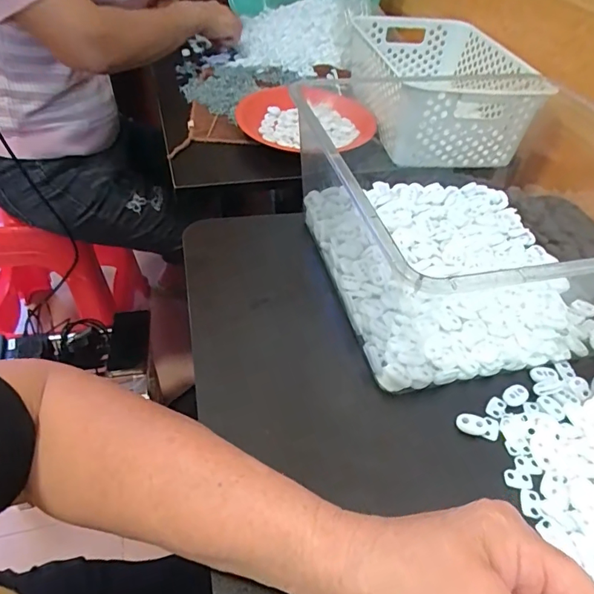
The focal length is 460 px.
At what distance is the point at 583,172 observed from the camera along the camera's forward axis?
1.995 ft

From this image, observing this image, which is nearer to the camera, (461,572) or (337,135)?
(461,572)

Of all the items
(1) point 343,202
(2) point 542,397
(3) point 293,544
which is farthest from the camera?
(1) point 343,202

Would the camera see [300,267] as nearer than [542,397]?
No

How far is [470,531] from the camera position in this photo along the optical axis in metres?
0.203

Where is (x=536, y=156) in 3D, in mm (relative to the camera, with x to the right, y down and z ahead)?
(342, -201, 658)

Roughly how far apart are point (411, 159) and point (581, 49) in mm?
247

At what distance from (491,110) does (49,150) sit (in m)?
0.705

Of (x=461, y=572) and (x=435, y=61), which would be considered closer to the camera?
(x=461, y=572)

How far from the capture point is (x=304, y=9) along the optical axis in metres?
1.030

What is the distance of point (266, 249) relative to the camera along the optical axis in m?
0.468

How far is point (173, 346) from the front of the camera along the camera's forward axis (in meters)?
1.648

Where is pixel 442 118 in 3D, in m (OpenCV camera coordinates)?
(0.183, -0.224, 0.578)

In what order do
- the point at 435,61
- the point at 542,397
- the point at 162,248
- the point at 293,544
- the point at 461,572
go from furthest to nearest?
the point at 162,248
the point at 435,61
the point at 542,397
the point at 293,544
the point at 461,572

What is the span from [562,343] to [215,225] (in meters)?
0.360

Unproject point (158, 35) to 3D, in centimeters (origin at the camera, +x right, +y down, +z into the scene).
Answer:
(-22.0, -41.7, 73.4)

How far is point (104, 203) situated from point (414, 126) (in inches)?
22.32

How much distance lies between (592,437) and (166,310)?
4.584 ft

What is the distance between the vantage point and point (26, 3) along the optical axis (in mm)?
584

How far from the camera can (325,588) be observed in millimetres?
210

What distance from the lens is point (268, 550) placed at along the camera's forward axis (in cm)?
22.4

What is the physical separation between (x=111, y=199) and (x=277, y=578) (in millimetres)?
781

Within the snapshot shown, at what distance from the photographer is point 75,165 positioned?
2.692 ft
